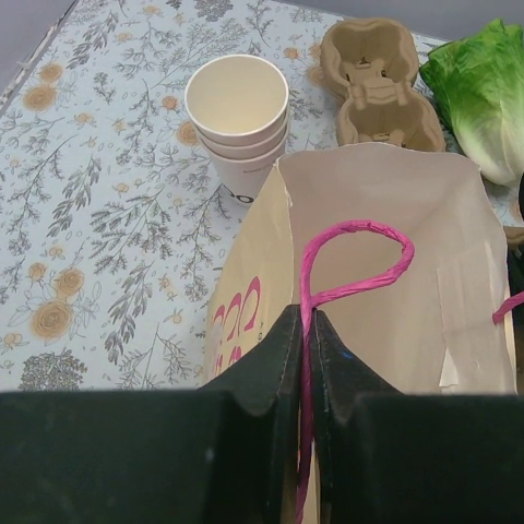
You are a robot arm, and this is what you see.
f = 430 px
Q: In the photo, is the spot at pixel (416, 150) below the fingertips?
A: no
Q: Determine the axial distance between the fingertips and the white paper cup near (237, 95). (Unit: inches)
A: 11.0
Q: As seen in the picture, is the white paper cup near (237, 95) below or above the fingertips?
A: above
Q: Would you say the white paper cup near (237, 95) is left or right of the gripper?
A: left
